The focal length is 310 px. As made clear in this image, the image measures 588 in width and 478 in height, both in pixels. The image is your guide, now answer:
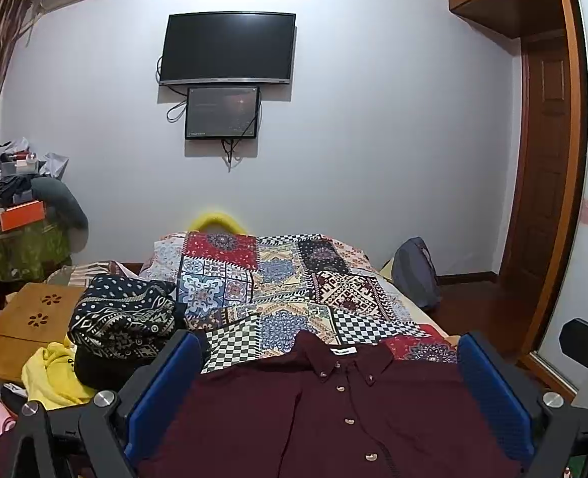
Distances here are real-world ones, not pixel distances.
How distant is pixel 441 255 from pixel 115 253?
2.190 meters

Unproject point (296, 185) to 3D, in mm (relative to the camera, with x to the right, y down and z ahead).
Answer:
(12, -305, 1747)

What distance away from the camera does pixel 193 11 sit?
4.434 feet

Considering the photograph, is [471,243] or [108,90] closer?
[108,90]

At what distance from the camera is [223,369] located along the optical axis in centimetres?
48.2

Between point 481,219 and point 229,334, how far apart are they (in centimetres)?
207.7

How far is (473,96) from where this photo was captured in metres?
1.711

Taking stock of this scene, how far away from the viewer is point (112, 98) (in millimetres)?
1436

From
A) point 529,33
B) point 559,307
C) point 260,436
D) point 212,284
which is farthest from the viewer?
point 529,33

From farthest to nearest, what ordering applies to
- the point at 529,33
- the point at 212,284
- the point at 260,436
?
1. the point at 529,33
2. the point at 212,284
3. the point at 260,436

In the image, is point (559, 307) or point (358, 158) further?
point (358, 158)

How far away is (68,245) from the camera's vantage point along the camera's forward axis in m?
1.591

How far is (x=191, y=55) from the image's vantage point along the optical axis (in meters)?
1.385

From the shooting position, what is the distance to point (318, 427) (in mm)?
343

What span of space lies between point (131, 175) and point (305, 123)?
3.411ft

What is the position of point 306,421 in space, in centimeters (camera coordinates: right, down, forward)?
(1.1, 23.9, 35.7)

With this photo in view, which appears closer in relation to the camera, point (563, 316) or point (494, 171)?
point (563, 316)

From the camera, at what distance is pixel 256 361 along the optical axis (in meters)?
0.493

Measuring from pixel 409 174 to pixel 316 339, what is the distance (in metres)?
1.574

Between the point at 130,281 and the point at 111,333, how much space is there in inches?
7.25

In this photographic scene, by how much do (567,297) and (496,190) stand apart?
125.5 cm

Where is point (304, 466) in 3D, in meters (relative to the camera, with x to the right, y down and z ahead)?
(0.004, 0.241, 0.263)

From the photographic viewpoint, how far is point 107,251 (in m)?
1.686
